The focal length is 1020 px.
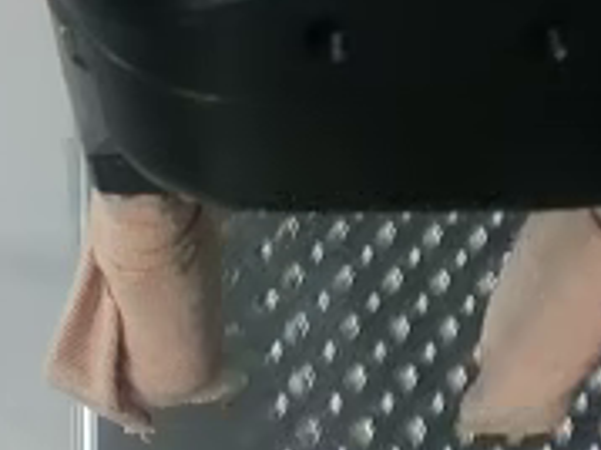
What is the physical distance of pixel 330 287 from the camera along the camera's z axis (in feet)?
1.259

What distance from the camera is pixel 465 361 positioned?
0.384 metres

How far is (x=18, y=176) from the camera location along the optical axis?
1.236 ft

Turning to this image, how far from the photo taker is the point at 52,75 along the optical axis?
15.86 inches

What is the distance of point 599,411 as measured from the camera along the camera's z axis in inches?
15.33

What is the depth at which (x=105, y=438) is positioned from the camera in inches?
13.11

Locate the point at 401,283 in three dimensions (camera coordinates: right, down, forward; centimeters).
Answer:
(3.9, 2.3, 39.3)

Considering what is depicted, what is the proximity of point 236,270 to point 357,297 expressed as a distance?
47 millimetres

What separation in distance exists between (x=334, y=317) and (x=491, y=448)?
75 mm

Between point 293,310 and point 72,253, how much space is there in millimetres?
83

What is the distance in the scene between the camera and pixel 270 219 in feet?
1.284

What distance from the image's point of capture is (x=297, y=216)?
395 millimetres

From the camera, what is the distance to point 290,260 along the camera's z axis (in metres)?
0.385

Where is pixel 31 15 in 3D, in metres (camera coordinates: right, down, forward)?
(-0.107, -0.083, 0.414)

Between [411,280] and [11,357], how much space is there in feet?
0.499

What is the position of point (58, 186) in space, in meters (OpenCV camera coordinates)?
(-0.089, -0.014, 0.379)

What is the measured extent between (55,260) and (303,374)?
0.319ft
